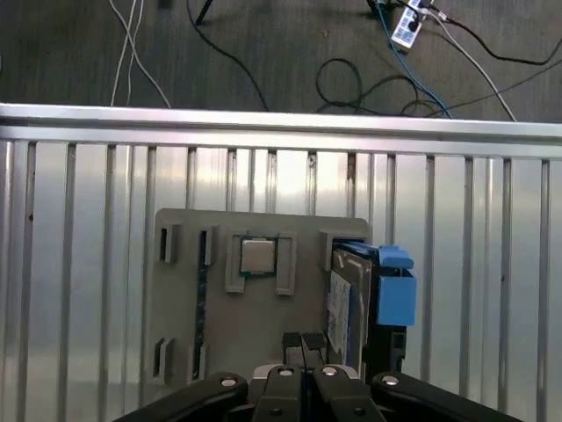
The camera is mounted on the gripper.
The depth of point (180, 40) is 119.9 cm.
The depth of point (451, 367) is 34.7 cm.
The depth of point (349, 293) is 23.1 cm.
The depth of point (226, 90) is 119.9 cm.
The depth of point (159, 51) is 119.9 cm.
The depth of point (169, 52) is 119.9 cm.
